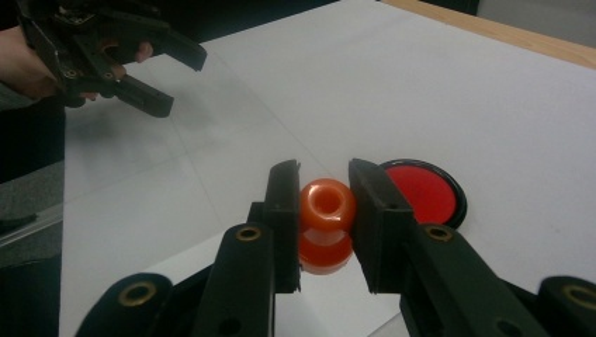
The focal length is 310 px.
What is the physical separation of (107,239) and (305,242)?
194 millimetres

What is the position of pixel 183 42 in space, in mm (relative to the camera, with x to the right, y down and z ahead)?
(-110, -121, 294)

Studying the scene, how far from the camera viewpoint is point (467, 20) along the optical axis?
46.5 centimetres

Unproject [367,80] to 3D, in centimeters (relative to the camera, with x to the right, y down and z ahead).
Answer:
(7.8, -9.7, 33.9)

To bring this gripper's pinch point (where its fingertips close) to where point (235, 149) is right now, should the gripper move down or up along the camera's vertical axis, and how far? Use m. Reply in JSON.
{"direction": "up", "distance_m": 0.023}

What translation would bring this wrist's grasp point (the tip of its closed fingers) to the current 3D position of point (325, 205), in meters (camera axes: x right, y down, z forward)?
(-0.001, 0.004, -0.024)

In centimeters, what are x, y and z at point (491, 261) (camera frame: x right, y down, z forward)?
(11.5, 5.6, 18.0)

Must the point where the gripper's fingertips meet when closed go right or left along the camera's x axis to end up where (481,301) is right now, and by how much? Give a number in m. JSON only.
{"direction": "right", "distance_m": 0.021}

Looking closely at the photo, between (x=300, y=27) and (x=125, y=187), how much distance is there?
34.5cm

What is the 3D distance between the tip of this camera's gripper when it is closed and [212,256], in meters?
0.122

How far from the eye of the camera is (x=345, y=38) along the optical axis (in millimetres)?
422

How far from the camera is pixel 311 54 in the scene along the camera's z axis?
39.9 centimetres

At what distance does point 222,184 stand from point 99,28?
167 millimetres

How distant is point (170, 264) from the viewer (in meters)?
0.201

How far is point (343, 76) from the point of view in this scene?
351 millimetres

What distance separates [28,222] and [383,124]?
56.52 inches

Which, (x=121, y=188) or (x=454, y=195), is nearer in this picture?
(x=454, y=195)

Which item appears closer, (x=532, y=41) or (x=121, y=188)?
(x=121, y=188)

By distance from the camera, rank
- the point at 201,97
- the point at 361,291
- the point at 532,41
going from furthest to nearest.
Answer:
1. the point at 532,41
2. the point at 201,97
3. the point at 361,291

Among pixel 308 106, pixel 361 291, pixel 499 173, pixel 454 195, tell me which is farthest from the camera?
pixel 308 106

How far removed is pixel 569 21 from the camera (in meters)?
1.237

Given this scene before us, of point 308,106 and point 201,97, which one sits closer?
point 308,106

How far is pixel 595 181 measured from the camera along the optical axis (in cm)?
21.1

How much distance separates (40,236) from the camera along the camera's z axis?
3.639 ft

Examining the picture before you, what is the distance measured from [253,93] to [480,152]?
0.232 m

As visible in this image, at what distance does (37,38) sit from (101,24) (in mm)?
49

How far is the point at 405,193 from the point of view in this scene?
0.208 meters
